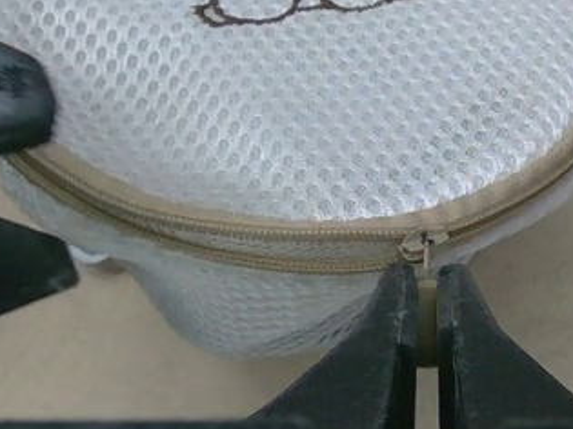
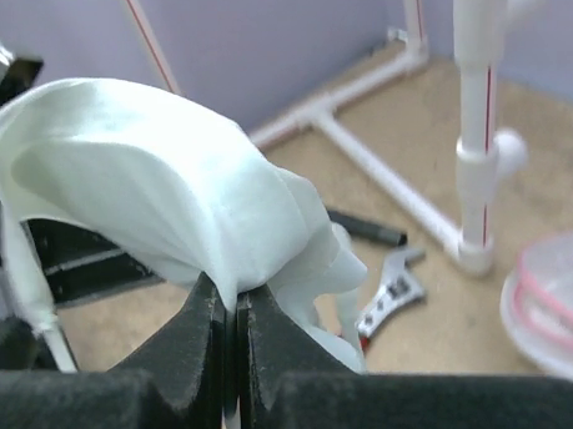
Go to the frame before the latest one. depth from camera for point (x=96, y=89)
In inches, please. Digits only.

7.1

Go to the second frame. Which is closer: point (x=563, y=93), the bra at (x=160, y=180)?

bra at (x=160, y=180)

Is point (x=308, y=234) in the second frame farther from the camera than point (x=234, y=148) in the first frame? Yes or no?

No.

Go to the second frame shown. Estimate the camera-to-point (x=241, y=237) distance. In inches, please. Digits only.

4.6

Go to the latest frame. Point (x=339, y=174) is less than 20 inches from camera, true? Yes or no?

No.

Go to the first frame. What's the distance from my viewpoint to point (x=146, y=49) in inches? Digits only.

7.3

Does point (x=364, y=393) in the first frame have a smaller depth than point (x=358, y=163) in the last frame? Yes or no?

Yes.

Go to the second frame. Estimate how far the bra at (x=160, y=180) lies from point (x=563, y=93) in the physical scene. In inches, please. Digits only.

30.3

